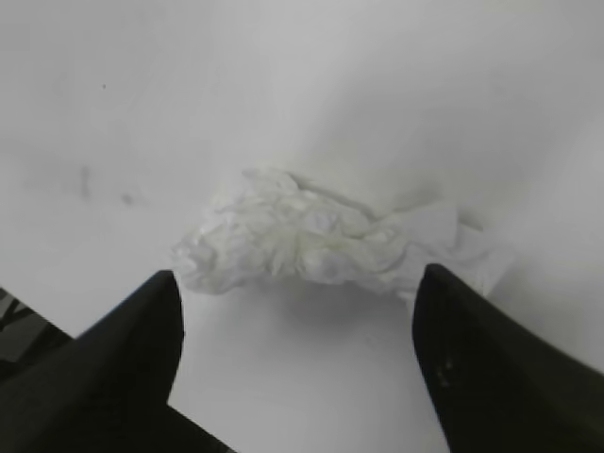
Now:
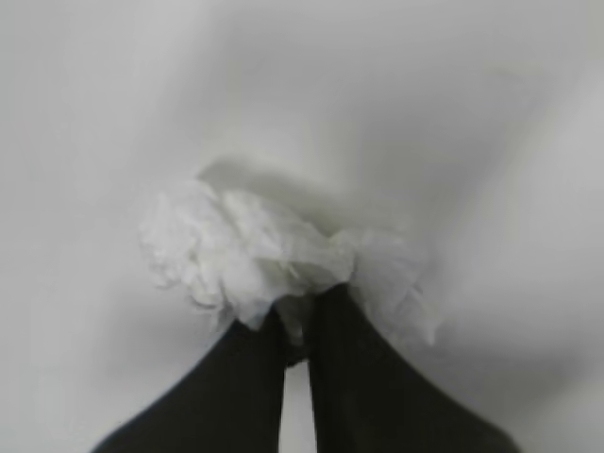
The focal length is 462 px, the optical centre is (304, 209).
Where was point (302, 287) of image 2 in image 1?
moved
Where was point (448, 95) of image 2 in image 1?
[466, 95]
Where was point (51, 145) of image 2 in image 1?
[211, 127]
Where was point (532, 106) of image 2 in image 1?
[521, 102]
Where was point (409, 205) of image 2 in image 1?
[440, 169]
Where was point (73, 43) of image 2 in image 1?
[234, 63]
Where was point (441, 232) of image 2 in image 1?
[463, 189]
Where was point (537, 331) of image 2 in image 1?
[534, 265]
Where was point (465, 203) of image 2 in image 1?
[479, 168]
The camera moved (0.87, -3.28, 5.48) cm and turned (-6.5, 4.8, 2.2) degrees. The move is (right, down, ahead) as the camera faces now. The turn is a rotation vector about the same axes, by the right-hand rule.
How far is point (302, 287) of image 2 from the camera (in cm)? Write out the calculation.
Match in image 1: it moved, so can't triangulate
Depth by eye ≈ 10.6 cm
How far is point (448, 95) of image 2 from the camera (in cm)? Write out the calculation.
Match in image 1: (466, 95)
Lens distortion: small
With the camera's turn undone = (466, 95) rotated by (6.5, -4.8, -2.2) degrees = (423, 36)
Disparity in y = 36 - 95 = -59 px
Pixels from centre = 36 - 209 = -173 px
Depth = (focal length × move down - pixels from centre × move ahead) / disparity = (462 × (-3.28) - (-173) × 5.48) / (-59) = (-1515.36 - (-948.04)) / (-59) = -567.32 / (-59) = 9.6 cm
